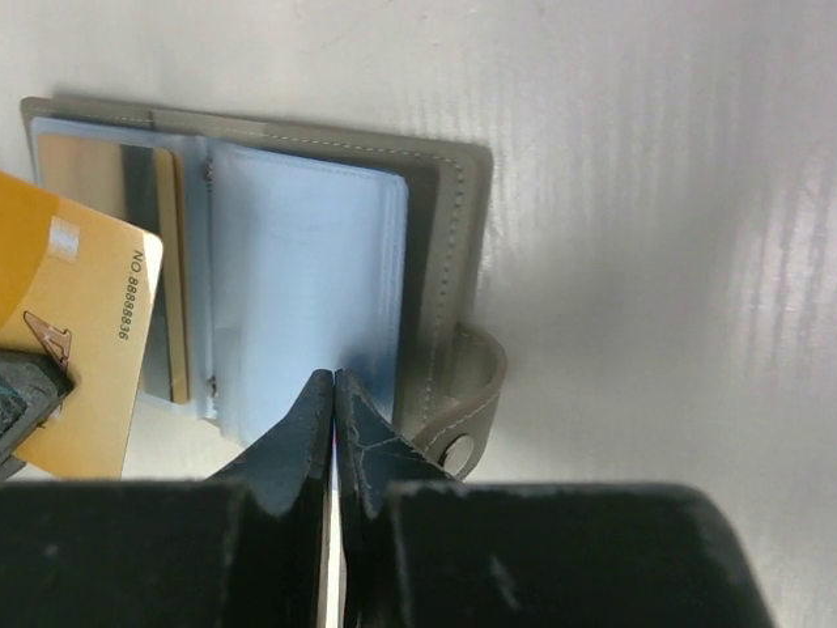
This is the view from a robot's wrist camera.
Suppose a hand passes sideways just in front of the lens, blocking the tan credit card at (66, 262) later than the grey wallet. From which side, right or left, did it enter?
right
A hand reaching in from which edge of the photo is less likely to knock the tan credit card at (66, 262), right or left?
right
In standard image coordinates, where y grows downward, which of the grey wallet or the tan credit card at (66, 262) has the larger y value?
the grey wallet
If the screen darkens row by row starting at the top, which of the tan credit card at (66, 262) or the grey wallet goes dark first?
the tan credit card
